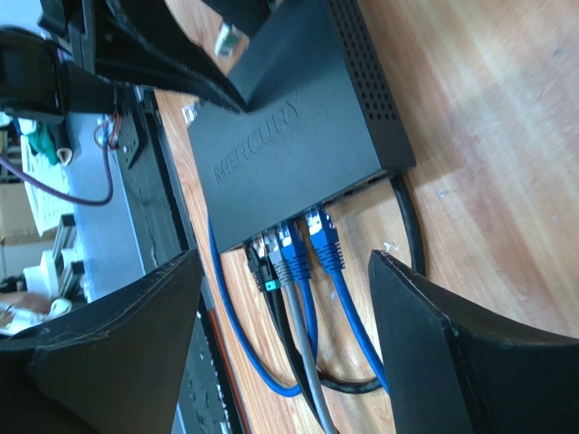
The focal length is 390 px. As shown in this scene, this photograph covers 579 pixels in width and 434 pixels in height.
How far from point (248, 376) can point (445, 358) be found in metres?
0.280

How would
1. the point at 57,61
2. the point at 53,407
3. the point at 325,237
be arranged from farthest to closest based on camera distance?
the point at 57,61 → the point at 325,237 → the point at 53,407

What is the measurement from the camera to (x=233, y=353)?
1.129ft

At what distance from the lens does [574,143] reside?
0.429ft

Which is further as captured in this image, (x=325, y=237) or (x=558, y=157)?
(x=325, y=237)

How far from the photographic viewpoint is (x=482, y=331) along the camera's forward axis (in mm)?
72

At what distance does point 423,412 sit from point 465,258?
0.307ft

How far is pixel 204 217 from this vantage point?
0.357 metres

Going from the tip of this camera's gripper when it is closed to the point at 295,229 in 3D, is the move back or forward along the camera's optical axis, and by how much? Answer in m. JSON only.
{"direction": "forward", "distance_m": 0.073}

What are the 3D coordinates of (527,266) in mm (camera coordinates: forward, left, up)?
(147, -90, -19)

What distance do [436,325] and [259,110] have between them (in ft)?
0.551

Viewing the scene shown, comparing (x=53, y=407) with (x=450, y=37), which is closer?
(x=53, y=407)

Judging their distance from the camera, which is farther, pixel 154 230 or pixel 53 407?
pixel 154 230

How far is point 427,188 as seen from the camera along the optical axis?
17.6 centimetres

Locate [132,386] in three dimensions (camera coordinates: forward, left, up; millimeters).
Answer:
(84, 34, -37)

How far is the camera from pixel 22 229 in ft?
11.704

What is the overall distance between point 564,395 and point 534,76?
0.126 metres

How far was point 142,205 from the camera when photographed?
1.557ft

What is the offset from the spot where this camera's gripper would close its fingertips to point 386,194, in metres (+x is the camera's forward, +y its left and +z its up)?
(0.044, -0.051, 0.028)

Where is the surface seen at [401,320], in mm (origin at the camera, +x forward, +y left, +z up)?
(104, -30, -28)

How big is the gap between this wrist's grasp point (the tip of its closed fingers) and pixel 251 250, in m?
0.103

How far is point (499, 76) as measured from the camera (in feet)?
0.480

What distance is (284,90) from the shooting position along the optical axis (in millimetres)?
198

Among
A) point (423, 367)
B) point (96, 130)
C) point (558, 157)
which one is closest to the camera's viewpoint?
point (423, 367)

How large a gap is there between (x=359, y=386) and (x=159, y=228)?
304mm

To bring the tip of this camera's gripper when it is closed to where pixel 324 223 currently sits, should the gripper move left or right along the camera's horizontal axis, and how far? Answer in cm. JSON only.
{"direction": "right", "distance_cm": 2.0}
